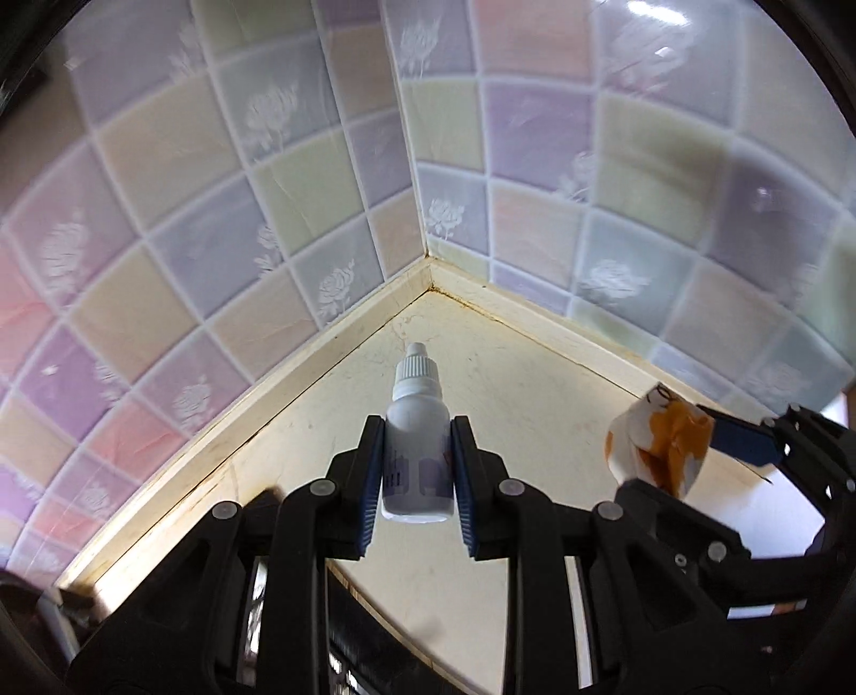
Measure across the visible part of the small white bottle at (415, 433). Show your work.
True span ≈ 2.3 cm
Edges: (385, 433), (450, 433)
Span in pixels = 450 - 385 = 65 px
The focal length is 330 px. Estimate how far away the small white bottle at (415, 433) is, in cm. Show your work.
Depth = focal length × true span / span in pixels = 330 × 2.3 / 65 = 11.7 cm
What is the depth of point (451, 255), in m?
0.36
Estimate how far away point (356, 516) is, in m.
0.07
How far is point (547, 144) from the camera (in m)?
0.20
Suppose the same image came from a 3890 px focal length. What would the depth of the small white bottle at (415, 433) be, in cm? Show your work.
Depth = focal length × true span / span in pixels = 3890 × 2.3 / 65 = 137.6 cm
